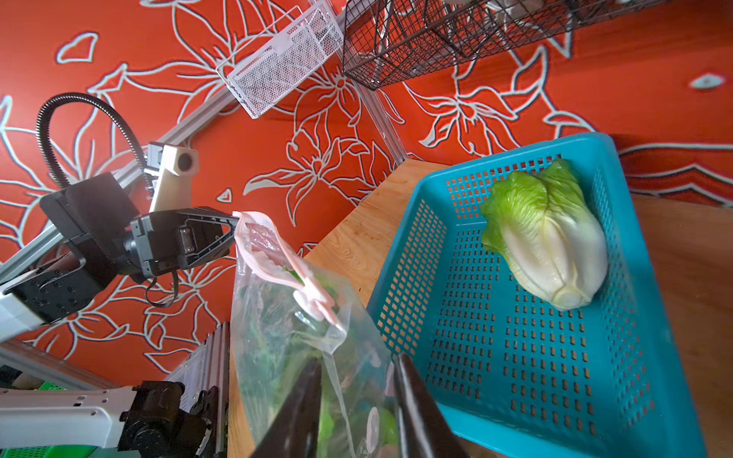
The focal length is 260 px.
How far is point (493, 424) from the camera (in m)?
0.196
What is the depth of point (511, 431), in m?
0.187
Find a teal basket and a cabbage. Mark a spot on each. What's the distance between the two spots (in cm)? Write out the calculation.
Teal basket: pixel (546, 382), depth ≈ 26.9 cm
Cabbage: pixel (543, 229), depth ≈ 29.3 cm
Gap in the image plane ≈ 15.0 cm
Depth gap = 29.3 − 26.9 = 2.4 cm
Total distance = √(gap in the image plane² + depth gap²) = √(15.0² + 2.4²) = 15.2 cm
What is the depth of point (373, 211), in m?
0.718
